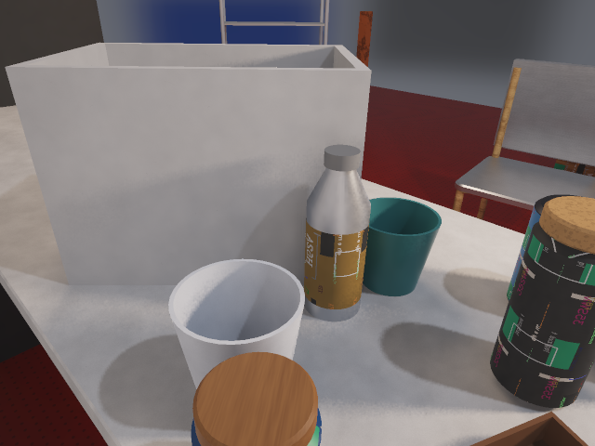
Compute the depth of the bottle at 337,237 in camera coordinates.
361 millimeters.
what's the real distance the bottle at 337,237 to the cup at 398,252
77 millimeters.
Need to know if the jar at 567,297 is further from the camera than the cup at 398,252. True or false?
False.
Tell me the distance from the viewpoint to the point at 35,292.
436 millimeters.
